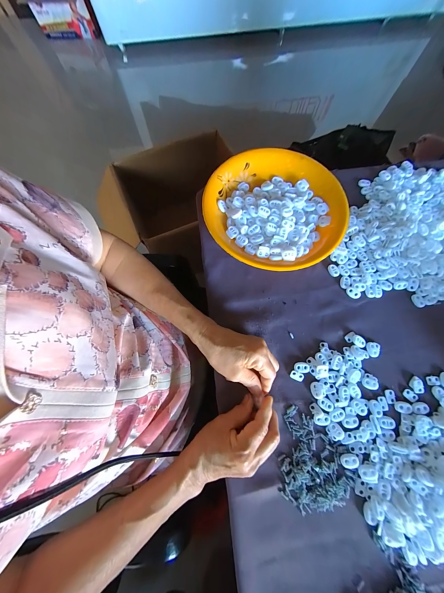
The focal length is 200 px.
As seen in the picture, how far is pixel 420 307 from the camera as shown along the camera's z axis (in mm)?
338

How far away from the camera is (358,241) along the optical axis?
36.4cm

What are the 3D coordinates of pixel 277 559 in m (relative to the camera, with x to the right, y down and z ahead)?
(0.068, 0.321, 0.250)

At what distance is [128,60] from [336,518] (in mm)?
2696

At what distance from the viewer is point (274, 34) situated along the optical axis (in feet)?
4.633

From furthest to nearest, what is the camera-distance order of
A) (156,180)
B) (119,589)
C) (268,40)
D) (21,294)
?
1. (268,40)
2. (156,180)
3. (119,589)
4. (21,294)

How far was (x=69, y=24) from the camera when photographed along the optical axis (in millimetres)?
1638

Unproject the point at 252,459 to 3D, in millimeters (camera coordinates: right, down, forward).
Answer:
(34, 183, 230)

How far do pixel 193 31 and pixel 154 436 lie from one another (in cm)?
241.4

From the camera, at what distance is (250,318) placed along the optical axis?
327mm

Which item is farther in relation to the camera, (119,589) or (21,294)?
(119,589)

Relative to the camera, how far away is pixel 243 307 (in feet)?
1.099

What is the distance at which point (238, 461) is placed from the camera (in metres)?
0.223

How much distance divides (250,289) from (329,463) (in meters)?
0.263

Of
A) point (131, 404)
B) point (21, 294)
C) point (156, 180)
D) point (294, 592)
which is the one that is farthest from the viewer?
point (156, 180)

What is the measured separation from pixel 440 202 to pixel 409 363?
0.318m

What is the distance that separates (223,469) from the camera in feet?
0.764

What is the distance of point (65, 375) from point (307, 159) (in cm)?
47.5

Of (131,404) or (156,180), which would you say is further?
(156,180)

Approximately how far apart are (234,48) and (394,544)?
2.513 metres

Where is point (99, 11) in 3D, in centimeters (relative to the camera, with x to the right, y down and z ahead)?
(-88.7, -205.8, 147.6)

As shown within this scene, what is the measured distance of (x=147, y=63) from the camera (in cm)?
160.3

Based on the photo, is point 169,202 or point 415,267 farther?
point 169,202
